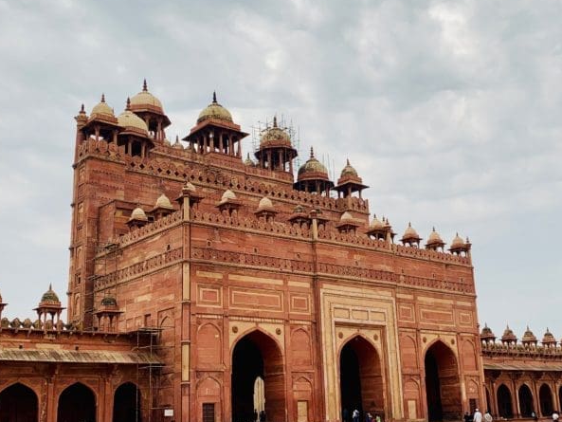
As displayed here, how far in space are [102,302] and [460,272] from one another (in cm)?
2026

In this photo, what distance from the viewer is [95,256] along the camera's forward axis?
3761 centimetres

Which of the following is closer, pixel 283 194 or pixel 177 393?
pixel 177 393

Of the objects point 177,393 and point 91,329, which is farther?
point 91,329

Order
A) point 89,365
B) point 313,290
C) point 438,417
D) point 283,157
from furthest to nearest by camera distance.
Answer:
point 283,157 → point 438,417 → point 313,290 → point 89,365

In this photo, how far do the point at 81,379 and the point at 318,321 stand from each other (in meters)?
11.0

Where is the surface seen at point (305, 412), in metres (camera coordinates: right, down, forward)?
(1.10, 9.04, 32.62)

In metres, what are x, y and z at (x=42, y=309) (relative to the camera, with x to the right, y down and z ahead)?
(-10.64, 4.40, 32.72)

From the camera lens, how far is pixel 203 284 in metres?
30.6

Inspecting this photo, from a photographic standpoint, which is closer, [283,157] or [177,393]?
[177,393]

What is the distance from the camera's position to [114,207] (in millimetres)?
37529

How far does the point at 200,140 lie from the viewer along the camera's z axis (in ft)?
152

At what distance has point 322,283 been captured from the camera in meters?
34.8

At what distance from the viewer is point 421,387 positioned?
1481 inches

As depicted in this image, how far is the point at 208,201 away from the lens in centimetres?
4120

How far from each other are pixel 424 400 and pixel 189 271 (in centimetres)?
1519

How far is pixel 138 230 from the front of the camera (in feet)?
113

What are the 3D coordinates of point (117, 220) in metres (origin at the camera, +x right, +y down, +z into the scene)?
(-8.31, 0.49, 37.51)

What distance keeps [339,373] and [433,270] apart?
902cm

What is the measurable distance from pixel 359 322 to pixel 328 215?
40.6 feet

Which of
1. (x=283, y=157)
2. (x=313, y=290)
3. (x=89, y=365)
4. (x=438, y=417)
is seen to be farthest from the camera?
(x=283, y=157)

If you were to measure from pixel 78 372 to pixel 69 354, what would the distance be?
2.69ft

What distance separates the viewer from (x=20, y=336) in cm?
2858
